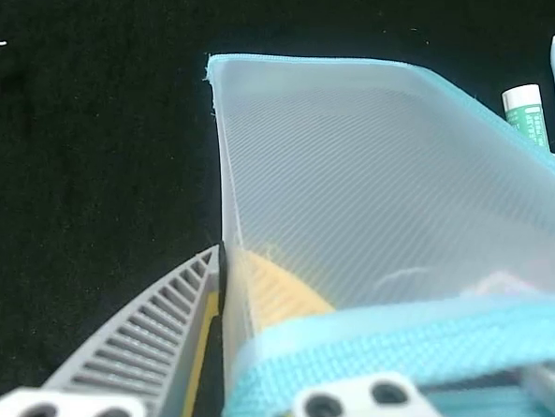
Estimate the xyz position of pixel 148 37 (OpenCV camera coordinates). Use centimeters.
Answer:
(-7.6, -10.0, 24.7)

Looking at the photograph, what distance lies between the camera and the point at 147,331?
0.329 feet

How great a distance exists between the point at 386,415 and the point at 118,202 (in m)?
0.203

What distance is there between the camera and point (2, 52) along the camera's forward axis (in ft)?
0.781

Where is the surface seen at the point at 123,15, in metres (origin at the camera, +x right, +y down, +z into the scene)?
(-0.090, -0.113, 0.246)

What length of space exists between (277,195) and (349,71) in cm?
9.7

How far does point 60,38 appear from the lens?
24.2 centimetres

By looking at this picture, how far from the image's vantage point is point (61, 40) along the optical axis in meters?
0.242

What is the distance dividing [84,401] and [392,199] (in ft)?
0.600

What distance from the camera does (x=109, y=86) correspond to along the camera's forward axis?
243 millimetres

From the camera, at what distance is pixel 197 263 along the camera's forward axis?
0.132 m

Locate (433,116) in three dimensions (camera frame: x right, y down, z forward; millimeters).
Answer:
(92, -54, 252)

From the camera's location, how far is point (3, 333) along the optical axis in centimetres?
22.8

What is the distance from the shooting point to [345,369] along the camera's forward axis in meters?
0.088

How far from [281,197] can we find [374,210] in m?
0.049

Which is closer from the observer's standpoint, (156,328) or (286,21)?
(156,328)

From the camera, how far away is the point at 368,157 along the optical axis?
0.777 feet

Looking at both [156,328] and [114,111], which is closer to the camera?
[156,328]

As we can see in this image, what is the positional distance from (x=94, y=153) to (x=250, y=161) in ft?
0.297

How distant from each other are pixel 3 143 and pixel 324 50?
194 mm
